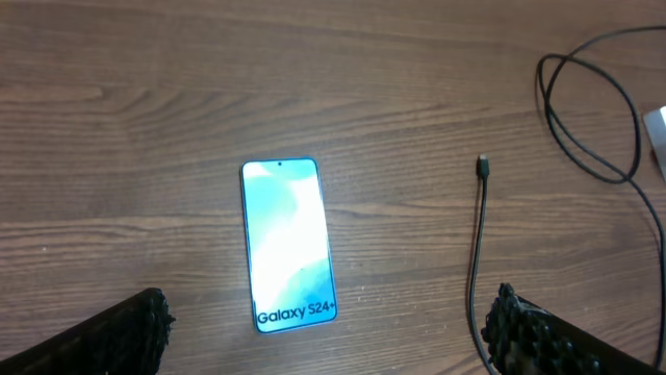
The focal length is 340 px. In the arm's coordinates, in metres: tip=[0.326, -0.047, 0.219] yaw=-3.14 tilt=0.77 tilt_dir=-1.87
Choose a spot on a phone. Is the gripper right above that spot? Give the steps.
Phone: pixel (292, 284)
Where the gripper would land: (261, 290)
Gap right in the image: about 0.028 m
Gap up in the image: about 0.005 m
Image right, in the arm's axes = (cos(yaw), sin(yaw)) = (cos(-3.14), sin(-3.14)) = (-1.000, -0.002)
Image up, in the arm's axes = (-sin(yaw), cos(yaw)) = (0.002, -1.000)
Move = gap right * image right + gap up * image up = 0.028 * (-1.000, -0.002) + 0.005 * (0.002, -1.000) = (-0.028, -0.005) m
Target = tip + move = (0.326, -0.047) + (-0.028, -0.005) = (0.298, -0.052) m
Length of the move = sqrt((-0.028)^2 + (-0.005)^2) = 0.028 m
Lined up (within 0.02 m)? 0.028 >= 0.02, so no
